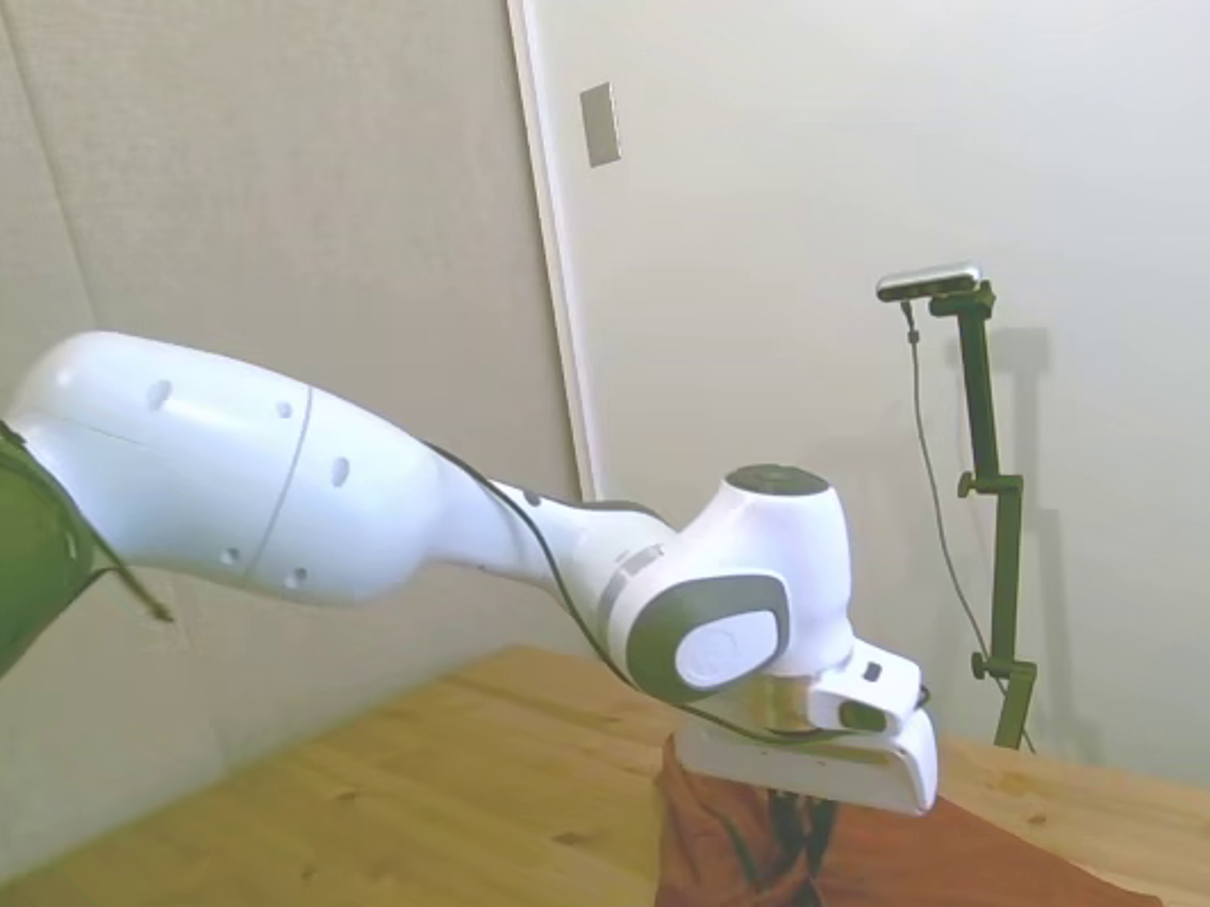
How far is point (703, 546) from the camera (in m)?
0.560
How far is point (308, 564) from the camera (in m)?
0.437
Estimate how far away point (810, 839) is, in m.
0.704
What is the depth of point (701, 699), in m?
0.683
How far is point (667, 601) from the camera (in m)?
0.540
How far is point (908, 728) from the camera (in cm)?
61.6
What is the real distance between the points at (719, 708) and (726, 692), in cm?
1.3
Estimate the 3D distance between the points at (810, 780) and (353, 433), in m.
0.417
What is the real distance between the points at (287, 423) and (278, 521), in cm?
7.9
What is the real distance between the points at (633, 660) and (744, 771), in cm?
19.6
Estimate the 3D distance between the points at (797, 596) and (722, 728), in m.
0.156
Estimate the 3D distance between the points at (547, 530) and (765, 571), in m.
0.155
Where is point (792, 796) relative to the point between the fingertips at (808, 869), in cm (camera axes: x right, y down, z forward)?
-1.9, -7.0, -4.0
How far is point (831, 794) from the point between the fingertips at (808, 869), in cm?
10.3
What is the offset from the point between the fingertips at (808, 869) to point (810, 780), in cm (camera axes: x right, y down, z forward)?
-1.0, -8.8, -6.4
